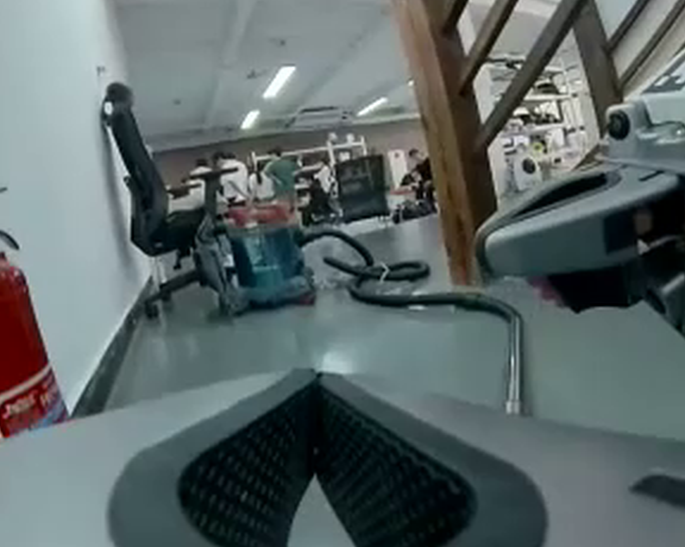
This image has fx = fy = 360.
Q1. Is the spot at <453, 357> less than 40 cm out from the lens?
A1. no

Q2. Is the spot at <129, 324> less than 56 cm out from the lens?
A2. no

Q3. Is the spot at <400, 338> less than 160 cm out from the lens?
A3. yes

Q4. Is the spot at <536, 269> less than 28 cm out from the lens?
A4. yes

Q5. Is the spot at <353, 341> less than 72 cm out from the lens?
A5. no

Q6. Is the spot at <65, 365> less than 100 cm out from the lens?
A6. yes

